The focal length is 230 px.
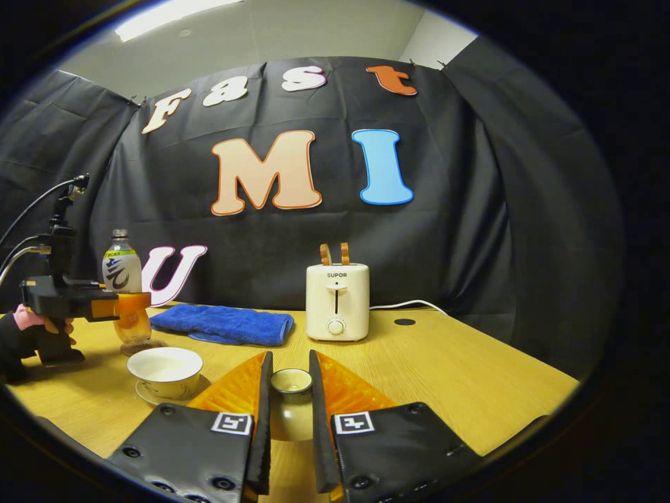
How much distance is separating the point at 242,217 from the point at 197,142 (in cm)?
47.0

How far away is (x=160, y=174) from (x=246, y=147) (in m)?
0.43

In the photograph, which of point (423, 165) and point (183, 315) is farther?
point (423, 165)

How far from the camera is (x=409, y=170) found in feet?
2.15

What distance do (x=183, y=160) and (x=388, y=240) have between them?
2.850ft

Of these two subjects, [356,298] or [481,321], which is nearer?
[356,298]

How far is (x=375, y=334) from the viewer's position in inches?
18.37

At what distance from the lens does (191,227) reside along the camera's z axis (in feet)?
2.33

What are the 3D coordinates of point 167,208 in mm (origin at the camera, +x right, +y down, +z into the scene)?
(-658, -205, 707)

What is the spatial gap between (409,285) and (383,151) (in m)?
0.49

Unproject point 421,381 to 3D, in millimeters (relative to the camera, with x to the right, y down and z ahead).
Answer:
(130, 198, 247)

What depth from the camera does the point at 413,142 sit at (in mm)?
662

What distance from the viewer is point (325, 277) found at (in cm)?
42.5

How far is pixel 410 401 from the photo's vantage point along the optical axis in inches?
7.97

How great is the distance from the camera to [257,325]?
0.43m

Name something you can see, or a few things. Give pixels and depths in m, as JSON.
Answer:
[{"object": "worktop", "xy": [460, 370], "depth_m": 0.257}, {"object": "cup", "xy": [165, 370], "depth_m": 0.162}, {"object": "bottle", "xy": [123, 276], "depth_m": 0.224}, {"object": "toaster", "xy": [337, 302], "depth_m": 0.420}, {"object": "blue cloth", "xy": [222, 325], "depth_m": 0.414}]

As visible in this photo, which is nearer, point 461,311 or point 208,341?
point 208,341

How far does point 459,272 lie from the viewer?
0.62 meters
